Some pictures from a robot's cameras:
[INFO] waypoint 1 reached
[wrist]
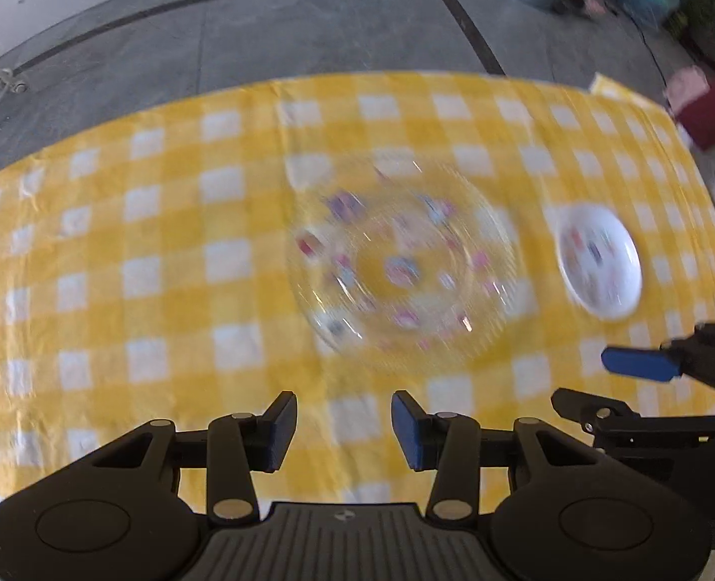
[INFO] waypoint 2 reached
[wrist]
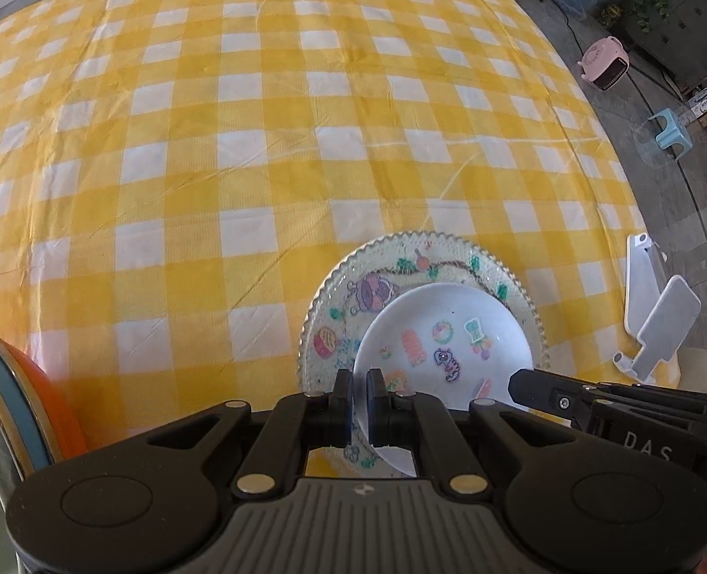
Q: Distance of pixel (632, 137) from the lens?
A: 113.5 centimeters.
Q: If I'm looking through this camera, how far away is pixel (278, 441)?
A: 7.6 centimeters.
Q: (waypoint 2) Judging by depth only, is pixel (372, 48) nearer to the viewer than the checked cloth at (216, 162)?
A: Nope.
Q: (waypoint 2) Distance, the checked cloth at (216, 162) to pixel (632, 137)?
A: 170.9 centimeters.
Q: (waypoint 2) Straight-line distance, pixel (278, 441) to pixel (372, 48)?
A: 30.2 centimeters.
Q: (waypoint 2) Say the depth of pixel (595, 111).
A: 107.4 centimeters.
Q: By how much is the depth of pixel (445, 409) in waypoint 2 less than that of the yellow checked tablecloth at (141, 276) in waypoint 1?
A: 14.4 centimeters.
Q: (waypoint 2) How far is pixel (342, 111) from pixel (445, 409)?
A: 21.0 centimeters.
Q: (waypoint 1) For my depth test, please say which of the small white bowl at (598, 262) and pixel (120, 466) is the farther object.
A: The small white bowl at (598, 262).
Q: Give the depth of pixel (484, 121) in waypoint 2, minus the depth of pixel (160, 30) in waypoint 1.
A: -53.5 centimeters.
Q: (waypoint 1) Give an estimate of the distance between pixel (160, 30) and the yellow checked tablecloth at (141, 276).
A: 105.0 centimeters.
